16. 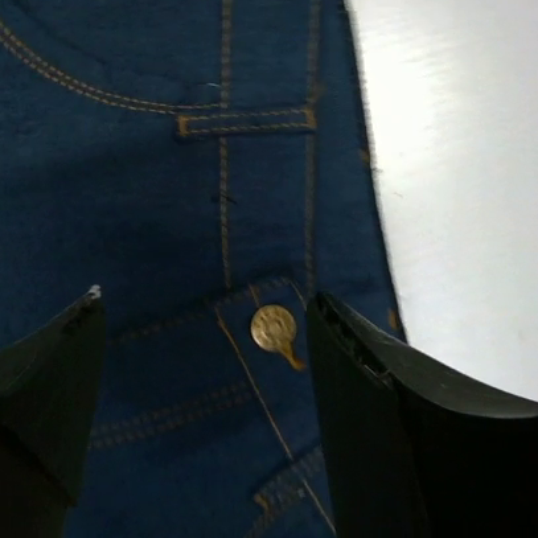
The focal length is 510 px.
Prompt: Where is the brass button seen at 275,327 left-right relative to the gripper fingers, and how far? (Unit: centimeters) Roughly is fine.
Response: right by 3

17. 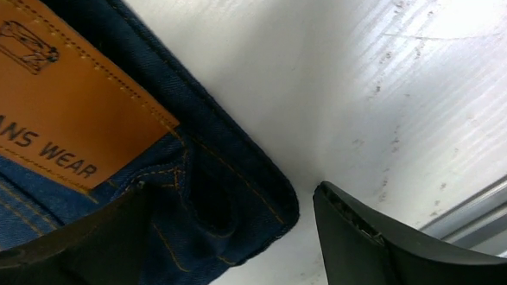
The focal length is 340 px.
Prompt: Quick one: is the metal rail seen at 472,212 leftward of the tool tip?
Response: no

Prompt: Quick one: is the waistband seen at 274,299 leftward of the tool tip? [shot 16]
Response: no

